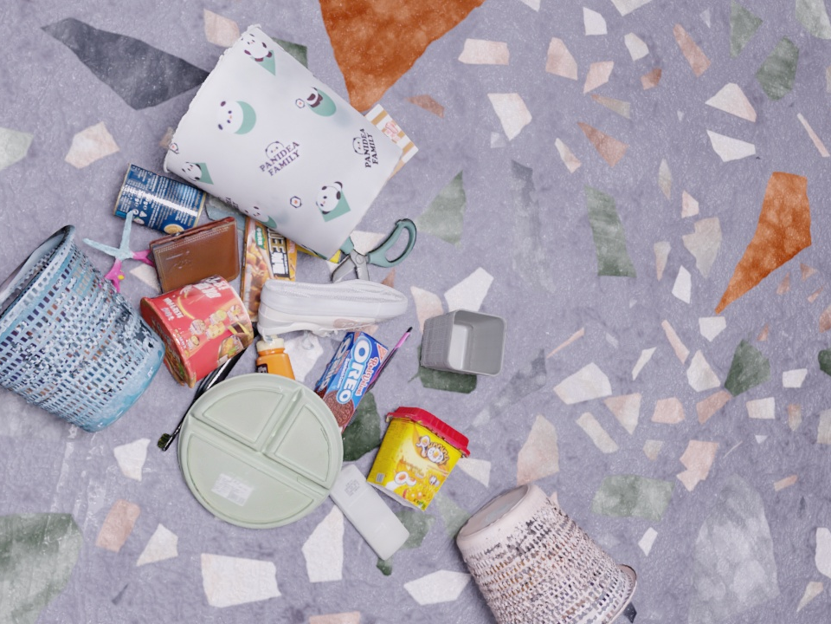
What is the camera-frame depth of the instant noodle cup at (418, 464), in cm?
116.6
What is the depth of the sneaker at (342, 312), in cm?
114.5
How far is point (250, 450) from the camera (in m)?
1.081
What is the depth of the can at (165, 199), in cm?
109.6
